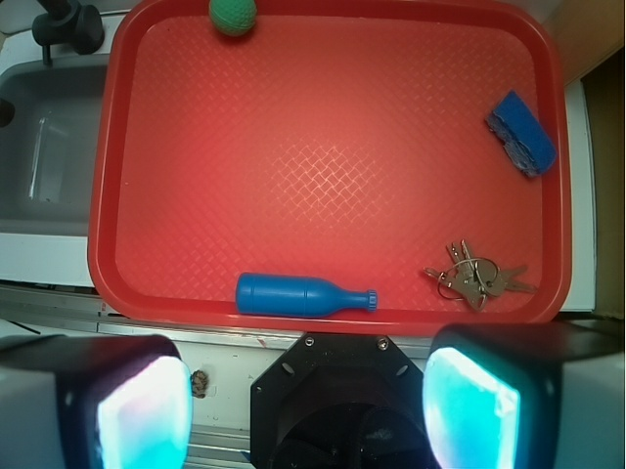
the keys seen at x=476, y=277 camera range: 26.2 cm
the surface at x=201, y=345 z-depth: 26.7 cm
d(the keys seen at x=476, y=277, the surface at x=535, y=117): 14.3 cm
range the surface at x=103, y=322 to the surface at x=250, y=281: 14.4 cm
